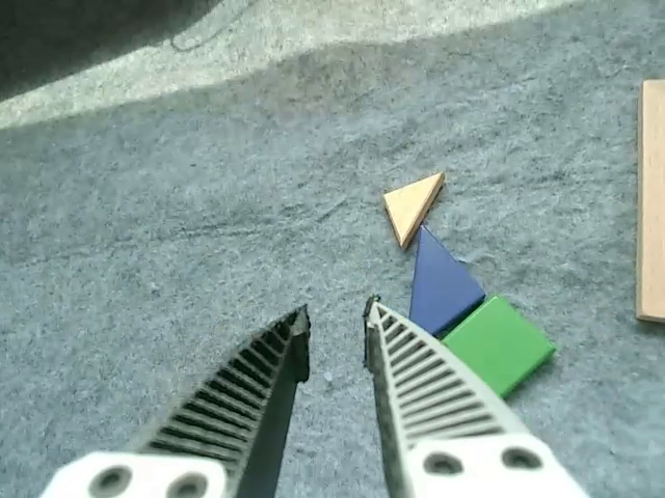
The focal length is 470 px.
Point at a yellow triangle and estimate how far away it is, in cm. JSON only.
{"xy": [407, 202], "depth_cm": 24.4}
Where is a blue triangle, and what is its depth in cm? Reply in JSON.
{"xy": [447, 293], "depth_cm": 22.1}
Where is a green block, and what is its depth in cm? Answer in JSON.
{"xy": [502, 347], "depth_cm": 20.6}
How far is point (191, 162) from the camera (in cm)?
30.8
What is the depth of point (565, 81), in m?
0.250
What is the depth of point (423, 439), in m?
0.079
